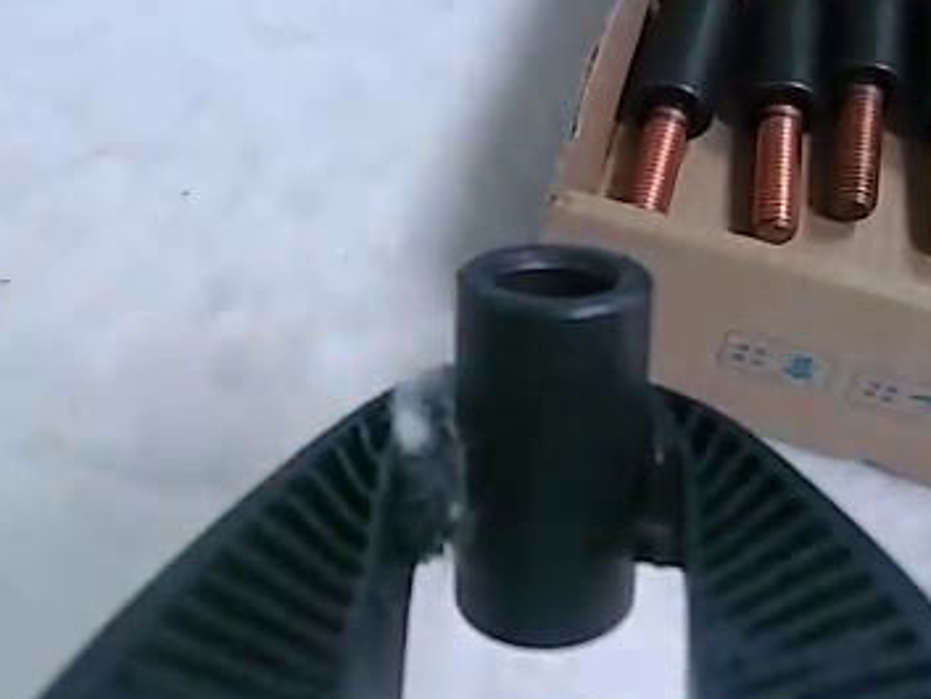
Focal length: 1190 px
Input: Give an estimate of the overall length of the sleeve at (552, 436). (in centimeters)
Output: 4.2 centimeters
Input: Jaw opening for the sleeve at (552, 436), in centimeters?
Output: 2.1 centimeters
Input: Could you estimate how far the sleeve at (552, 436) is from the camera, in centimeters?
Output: 11.7 centimeters
